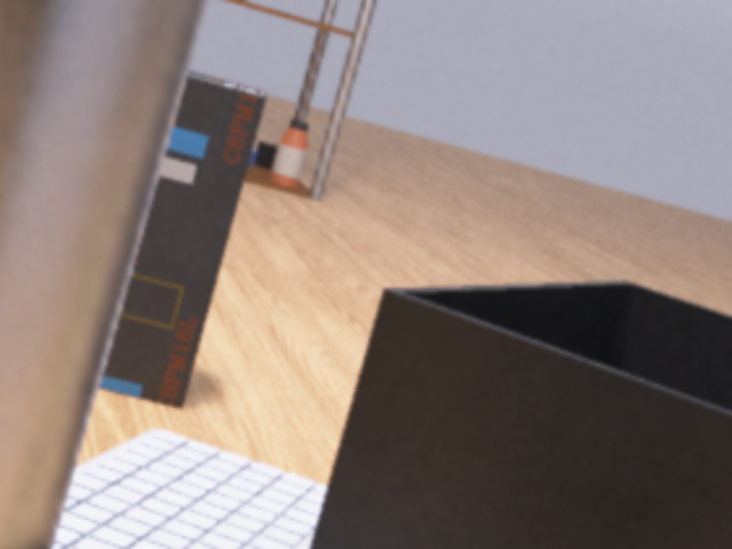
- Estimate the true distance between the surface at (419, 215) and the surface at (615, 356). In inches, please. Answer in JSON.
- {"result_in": 70}
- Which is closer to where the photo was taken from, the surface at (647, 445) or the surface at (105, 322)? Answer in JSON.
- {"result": "surface at (105, 322)"}
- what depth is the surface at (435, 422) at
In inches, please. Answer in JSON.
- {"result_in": 22}
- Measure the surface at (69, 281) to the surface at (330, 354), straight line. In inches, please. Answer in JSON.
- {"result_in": 38}
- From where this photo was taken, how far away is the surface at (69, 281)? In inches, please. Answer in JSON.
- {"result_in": 12}
